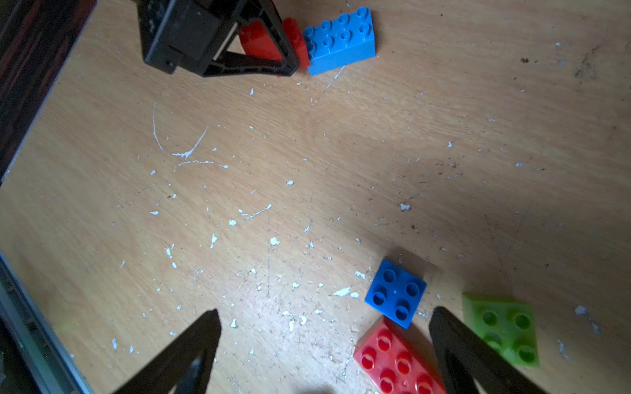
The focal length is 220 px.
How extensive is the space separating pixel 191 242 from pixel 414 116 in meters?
0.243

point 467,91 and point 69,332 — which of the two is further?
point 69,332

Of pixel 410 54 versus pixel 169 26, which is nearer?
pixel 169 26

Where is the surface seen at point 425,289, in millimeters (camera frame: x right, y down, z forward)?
(71, 59, 147)

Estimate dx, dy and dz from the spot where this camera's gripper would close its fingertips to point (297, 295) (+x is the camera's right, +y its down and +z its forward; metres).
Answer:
(-0.018, 0.030, 0.094)

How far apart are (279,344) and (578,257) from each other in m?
0.221

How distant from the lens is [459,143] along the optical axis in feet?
0.564

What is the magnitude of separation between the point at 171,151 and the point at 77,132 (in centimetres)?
19.0

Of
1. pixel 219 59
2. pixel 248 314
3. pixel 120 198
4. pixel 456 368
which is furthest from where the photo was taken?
pixel 120 198

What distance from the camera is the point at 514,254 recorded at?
0.496 ft

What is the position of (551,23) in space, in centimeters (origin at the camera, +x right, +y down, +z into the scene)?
(17.7, -12.2, 16.7)

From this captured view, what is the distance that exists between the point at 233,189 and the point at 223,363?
0.490 feet

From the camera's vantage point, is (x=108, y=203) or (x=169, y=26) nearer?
(x=169, y=26)

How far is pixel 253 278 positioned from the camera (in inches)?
8.01

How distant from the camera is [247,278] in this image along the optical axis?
0.673 ft

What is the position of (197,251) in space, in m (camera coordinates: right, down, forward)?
(-0.124, 0.054, 0.226)

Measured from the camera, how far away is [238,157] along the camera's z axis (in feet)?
0.754

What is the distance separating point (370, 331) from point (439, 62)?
0.683 feet

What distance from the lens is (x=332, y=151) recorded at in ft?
0.658

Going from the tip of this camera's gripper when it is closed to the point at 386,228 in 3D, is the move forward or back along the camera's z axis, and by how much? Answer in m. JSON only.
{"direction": "forward", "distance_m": 0.082}

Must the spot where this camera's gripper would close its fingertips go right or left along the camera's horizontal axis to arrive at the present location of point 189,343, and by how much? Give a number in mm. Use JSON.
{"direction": "left", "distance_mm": 47}

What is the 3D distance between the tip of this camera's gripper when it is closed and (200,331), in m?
0.047

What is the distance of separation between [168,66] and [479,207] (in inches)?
8.92

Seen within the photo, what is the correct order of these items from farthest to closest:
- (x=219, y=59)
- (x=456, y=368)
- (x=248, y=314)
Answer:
(x=248, y=314) > (x=219, y=59) > (x=456, y=368)

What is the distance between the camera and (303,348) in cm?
18.1

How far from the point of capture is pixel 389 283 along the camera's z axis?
0.148 metres

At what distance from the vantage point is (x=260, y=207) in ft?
0.699
